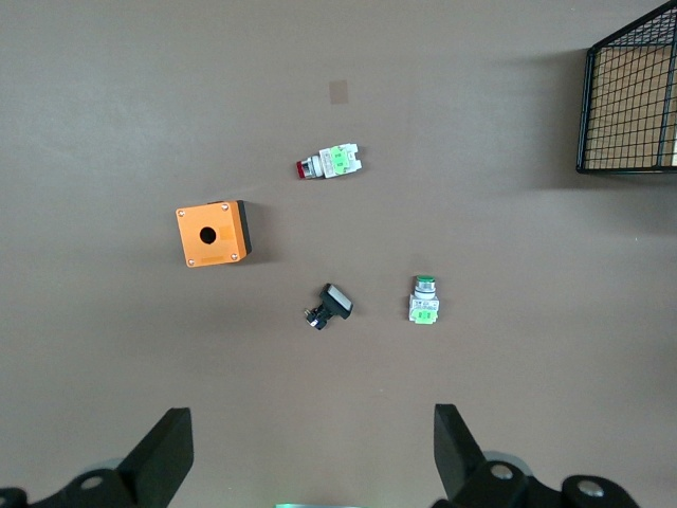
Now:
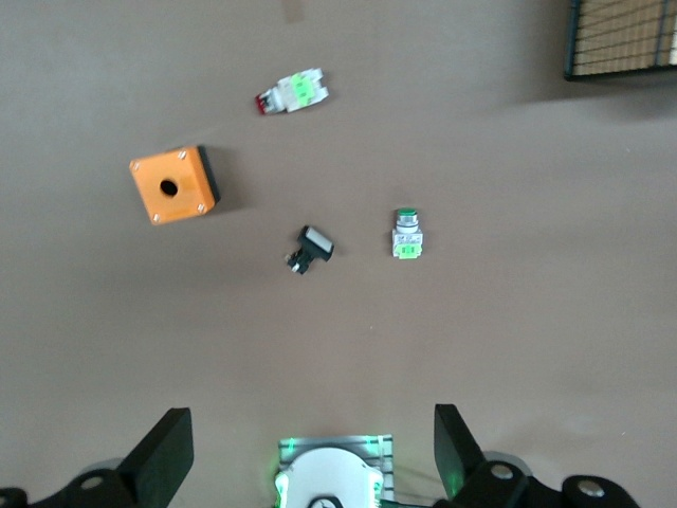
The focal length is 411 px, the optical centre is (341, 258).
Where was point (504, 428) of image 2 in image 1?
out of view
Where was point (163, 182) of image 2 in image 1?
[203, 229]
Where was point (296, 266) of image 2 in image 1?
[315, 321]
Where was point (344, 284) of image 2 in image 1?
[359, 343]
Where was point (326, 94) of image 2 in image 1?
[360, 166]
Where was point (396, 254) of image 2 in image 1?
[412, 318]
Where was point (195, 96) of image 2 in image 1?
[242, 157]
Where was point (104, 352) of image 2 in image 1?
[114, 390]
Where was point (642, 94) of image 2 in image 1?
[647, 191]
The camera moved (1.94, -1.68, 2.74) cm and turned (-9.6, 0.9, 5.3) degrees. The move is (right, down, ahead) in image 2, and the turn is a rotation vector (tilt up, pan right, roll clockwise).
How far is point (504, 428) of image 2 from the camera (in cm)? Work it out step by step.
In image 1: out of view, so can't triangulate
Depth ≈ 69.6 cm
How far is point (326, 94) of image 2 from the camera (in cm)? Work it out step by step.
In image 1: (360, 166)
Lens distortion: small
Corrected for the turn = (360, 166) rotated by (9.6, -0.9, -5.3) degrees = (342, 89)
Parallax in x = 342 − 326 = 16 px
Pixels from centre = 342 − 341 = 1 px
Depth = (focal length × move right − pixels from centre × move ahead) ÷ parallax = (411 × 1.94 − 1 × 2.74) ÷ 16 = (797.34 − 2.74) ÷ 16 = 794.6 ÷ 16 = 49.7 cm
